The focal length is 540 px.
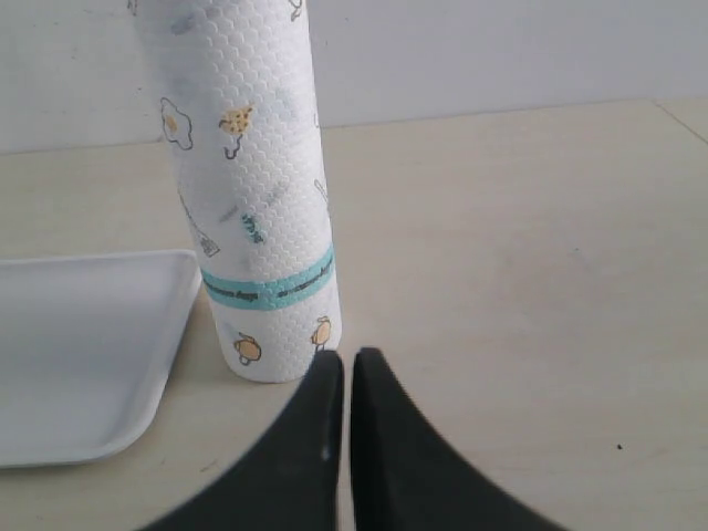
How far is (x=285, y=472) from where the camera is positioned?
71 millimetres

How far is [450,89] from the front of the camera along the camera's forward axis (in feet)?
2.153

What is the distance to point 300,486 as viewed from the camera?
0.067 m

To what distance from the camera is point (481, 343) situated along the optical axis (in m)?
0.362

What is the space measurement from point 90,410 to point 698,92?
72.4 centimetres

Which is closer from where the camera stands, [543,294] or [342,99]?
[543,294]

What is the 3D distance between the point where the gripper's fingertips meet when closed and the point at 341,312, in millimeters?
280

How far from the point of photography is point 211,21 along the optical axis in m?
0.227

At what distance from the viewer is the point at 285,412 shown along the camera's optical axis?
0.291ft

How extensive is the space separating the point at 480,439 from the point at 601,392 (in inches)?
3.17

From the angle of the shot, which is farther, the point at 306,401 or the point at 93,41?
the point at 93,41

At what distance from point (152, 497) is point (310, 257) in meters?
0.152

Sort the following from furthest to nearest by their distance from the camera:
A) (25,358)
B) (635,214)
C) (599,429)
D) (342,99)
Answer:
(342,99)
(635,214)
(25,358)
(599,429)

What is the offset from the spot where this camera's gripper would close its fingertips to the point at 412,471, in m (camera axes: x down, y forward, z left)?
(-0.002, -0.048, -0.008)

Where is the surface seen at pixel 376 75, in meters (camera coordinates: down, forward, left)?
(-0.197, 0.645, -0.029)

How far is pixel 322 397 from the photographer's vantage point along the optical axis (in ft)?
0.306

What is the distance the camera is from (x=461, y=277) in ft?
1.380

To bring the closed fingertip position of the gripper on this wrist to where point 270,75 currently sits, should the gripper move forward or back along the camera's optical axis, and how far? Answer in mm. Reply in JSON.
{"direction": "forward", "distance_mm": 128}

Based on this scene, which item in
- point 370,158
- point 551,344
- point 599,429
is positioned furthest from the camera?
point 370,158

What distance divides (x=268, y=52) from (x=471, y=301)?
0.771 ft

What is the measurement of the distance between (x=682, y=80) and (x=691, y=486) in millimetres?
543

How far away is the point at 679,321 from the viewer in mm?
364

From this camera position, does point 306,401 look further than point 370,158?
No

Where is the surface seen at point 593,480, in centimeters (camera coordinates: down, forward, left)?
(12.1, 28.0, -12.2)

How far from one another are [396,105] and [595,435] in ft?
1.521

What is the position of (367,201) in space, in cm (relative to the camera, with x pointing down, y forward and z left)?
(-3.9, 52.6, -1.5)

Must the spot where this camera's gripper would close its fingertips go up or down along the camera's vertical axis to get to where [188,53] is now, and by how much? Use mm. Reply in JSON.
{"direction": "up", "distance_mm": 113}
